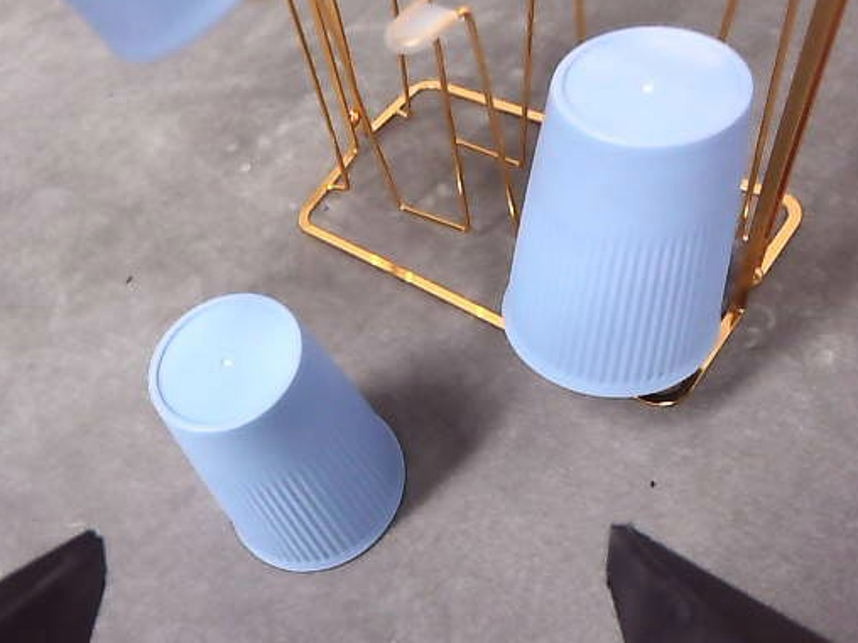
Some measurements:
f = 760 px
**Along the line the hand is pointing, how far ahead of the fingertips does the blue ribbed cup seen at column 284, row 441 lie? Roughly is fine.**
13 centimeters

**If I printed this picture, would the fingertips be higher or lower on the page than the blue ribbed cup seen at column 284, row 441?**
lower

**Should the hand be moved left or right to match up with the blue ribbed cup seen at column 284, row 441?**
left

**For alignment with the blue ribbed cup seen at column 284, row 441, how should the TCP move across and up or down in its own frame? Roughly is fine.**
left by 2 centimeters; down by 4 centimeters

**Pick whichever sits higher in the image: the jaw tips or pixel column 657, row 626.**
the jaw tips

